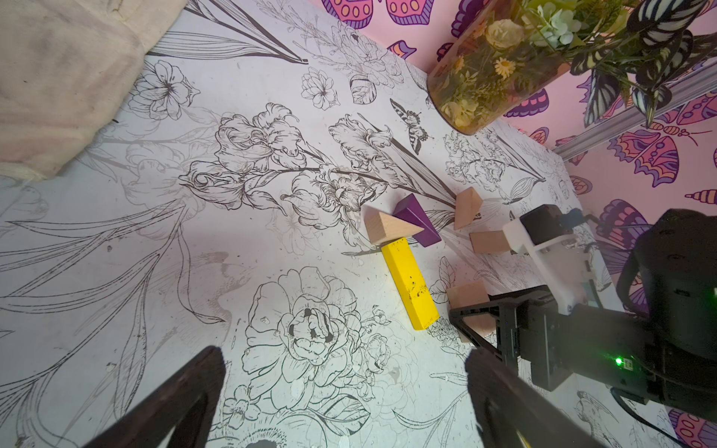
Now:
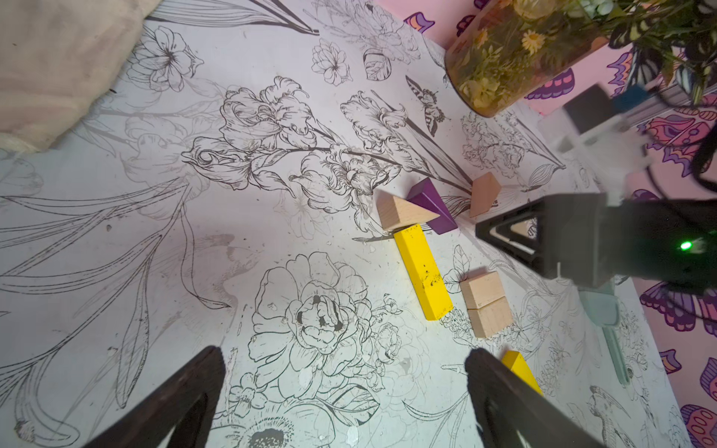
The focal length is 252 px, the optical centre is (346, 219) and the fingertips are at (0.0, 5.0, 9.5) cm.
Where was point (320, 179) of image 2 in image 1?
[310, 197]
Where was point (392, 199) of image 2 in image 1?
[378, 214]
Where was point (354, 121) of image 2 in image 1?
[342, 142]
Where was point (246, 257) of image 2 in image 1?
[239, 273]
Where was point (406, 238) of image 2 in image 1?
[393, 251]
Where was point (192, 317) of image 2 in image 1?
[188, 332]
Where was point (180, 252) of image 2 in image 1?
[177, 270]
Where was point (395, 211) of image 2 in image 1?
[381, 226]
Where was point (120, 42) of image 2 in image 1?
[123, 76]
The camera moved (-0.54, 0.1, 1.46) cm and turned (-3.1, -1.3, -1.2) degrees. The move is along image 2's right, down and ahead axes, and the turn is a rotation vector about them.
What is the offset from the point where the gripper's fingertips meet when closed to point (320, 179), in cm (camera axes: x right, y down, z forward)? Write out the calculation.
Same point in image 1: (310, 197)
Lens distortion: small
Without the rotation = (310, 197) rotated by (3.1, 1.3, 1.2) degrees = (316, 183)
Disparity in x = 316 − 320 = -4 px, too small to triangulate
Depth ≈ 25.1 cm
Right of the camera ≈ -2.6 cm
Down from the camera ≈ -3.7 cm
From the fingertips = (right, down, depth) − fingertips = (-2.6, -3.7, 25.1) − (0.0, 5.0, 9.5) = (-2.6, -8.7, 15.6) cm
Between the fingers? no
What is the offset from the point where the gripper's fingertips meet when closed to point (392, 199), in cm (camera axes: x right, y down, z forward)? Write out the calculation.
Same point in image 1: (378, 214)
Lens distortion: small
Without the rotation = (378, 214) rotated by (3.1, 1.3, 1.2) degrees = (384, 201)
Disparity in x = 384 − 392 = -8 px, too small to triangulate
Depth ≈ 25.2 cm
Right of the camera = (x − centre x) × depth ÷ focal length = (392 − 346) × 25.2 ÷ 252 = 4.6 cm
Down from the camera = (y − centre y) × depth ÷ focal length = (199 − 219) × 25.2 ÷ 252 = -2.0 cm
From the fingertips = (right, down, depth) − fingertips = (4.6, -2.0, 25.2) − (0.0, 5.0, 9.5) = (4.6, -7.0, 15.7) cm
Between the fingers? no
